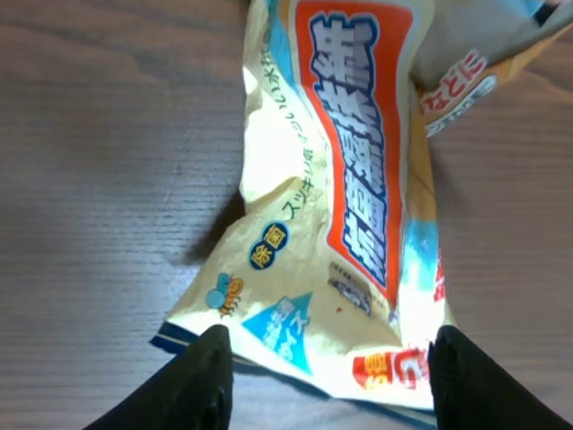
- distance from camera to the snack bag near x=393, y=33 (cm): 9.8
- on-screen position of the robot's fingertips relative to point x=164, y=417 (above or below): above
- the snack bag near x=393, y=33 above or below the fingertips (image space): above
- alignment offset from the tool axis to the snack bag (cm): right 1.5 and up 6.2
